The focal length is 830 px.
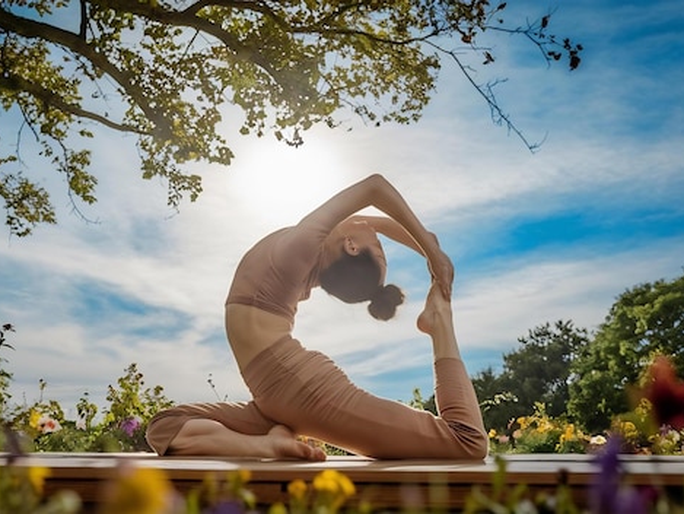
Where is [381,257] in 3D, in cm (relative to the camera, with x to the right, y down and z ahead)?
(23, 0, 484)

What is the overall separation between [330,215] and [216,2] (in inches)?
247

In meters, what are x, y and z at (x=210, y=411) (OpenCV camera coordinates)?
(-0.72, 0.84, 4.51)

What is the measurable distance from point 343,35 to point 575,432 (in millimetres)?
5274

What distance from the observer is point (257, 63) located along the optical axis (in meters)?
9.80

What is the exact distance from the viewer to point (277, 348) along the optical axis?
4.30 metres

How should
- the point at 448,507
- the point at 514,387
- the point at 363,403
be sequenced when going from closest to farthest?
the point at 448,507, the point at 363,403, the point at 514,387

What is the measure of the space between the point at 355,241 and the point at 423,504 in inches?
94.6

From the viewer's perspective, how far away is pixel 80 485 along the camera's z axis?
2.69m

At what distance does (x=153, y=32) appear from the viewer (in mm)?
10033

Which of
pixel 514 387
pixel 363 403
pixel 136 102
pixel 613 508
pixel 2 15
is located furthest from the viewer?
pixel 514 387

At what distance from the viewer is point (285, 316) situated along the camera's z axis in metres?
4.46

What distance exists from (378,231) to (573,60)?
4452 mm

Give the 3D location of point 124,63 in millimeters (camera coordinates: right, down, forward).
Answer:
(-2887, -2568, 10939)

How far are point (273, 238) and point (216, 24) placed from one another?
653 cm

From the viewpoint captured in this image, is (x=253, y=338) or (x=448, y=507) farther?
(x=253, y=338)

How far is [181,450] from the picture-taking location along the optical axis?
434cm

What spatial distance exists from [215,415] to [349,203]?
1.36 m

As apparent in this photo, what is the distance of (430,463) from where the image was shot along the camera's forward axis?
346cm

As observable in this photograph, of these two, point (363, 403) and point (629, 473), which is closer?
point (629, 473)

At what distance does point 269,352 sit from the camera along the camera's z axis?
14.1 ft

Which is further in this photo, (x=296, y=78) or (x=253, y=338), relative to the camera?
(x=296, y=78)

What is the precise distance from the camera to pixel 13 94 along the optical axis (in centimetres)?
1251
